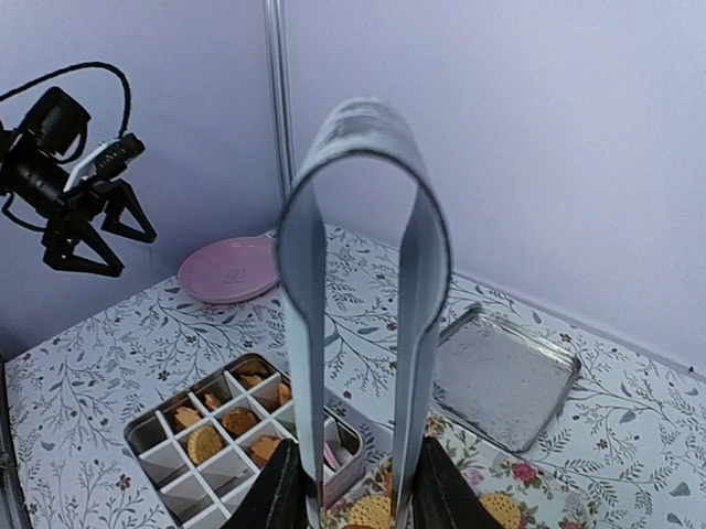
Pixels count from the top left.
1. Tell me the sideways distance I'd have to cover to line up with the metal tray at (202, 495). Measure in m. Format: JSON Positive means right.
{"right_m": -0.140}
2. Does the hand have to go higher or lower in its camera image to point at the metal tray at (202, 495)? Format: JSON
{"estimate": "down"}
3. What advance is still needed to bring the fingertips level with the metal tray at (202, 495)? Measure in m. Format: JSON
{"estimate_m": 0.101}
